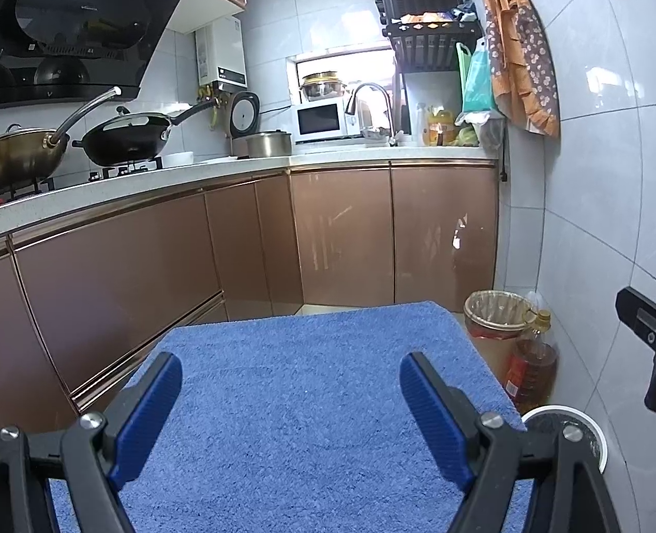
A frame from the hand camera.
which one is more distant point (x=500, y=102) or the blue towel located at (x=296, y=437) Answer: point (x=500, y=102)
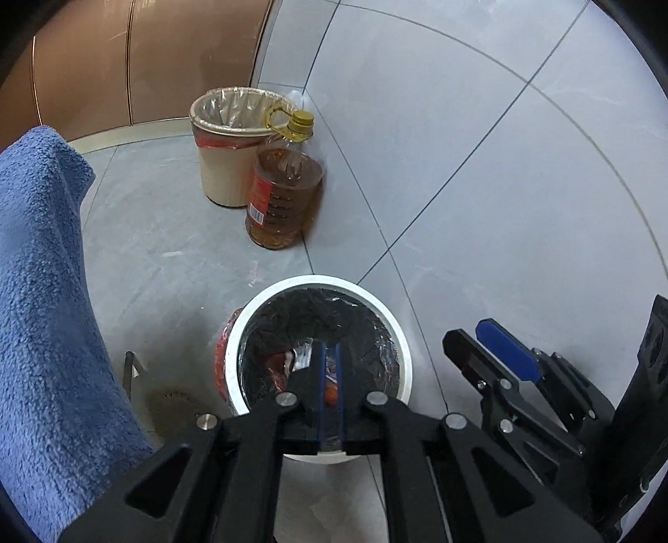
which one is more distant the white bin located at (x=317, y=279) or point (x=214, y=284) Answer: point (x=214, y=284)
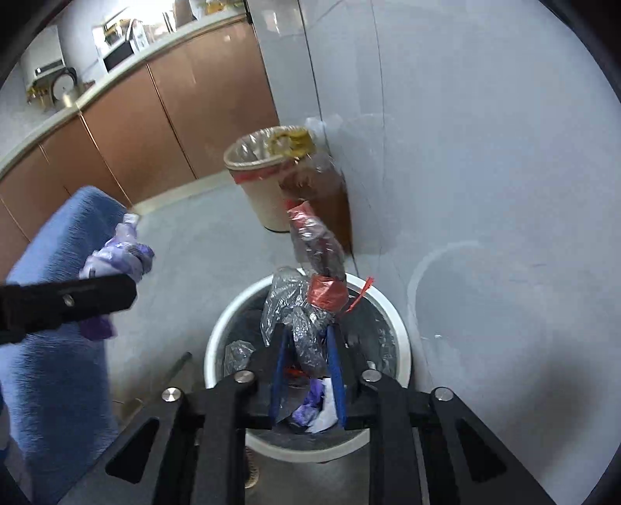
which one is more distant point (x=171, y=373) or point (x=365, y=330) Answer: point (x=171, y=373)
